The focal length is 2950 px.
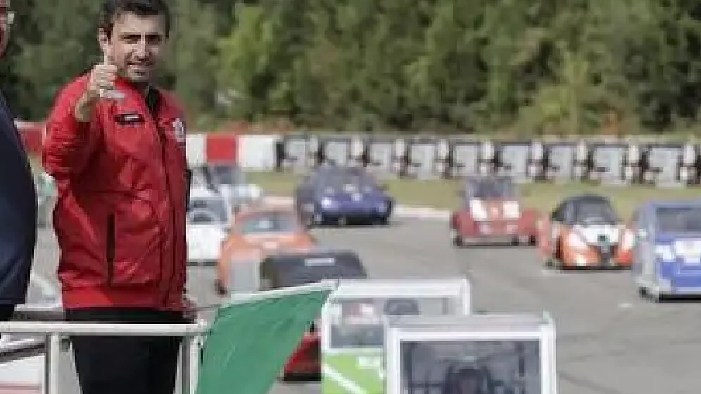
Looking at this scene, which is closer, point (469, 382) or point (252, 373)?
point (252, 373)

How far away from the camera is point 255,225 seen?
5132 centimetres

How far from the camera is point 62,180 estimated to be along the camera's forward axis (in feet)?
25.1

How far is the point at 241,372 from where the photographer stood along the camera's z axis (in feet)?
23.4

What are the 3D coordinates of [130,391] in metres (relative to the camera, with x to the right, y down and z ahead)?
(-0.58, 0.51, 7.71)

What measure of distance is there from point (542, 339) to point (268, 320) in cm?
1875

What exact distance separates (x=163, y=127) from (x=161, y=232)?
0.28 metres

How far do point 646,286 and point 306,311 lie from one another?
4220 centimetres

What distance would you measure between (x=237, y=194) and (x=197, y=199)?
24.6 ft

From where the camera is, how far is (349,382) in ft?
100

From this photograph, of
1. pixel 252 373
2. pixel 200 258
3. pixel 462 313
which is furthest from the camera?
pixel 200 258

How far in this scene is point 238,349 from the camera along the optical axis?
713cm

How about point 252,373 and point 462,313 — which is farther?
point 462,313

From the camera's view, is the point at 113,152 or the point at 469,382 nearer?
the point at 113,152

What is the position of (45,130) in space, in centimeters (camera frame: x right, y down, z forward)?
(-78, -17, 757)

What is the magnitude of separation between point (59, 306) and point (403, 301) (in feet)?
77.5

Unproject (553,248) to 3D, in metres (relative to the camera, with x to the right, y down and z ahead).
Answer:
(3.83, 0.97, 55.55)

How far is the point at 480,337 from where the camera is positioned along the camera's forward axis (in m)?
26.0

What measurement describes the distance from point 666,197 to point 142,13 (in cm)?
6530

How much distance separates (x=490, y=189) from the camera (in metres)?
62.8

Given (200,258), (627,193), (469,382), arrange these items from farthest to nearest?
(627,193) → (200,258) → (469,382)

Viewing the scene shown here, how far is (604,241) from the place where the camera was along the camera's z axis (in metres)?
55.1

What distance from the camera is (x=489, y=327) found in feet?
85.6
